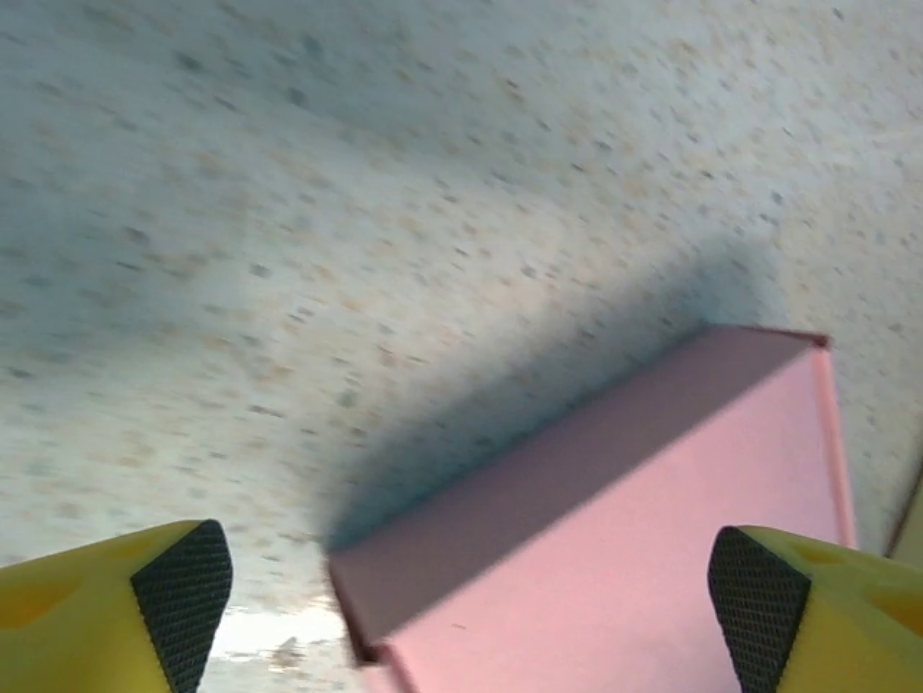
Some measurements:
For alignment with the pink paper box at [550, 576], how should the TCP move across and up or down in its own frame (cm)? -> 1.9 cm right, then 3.7 cm down.
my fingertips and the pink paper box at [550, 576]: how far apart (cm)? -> Approx. 5.0 cm.
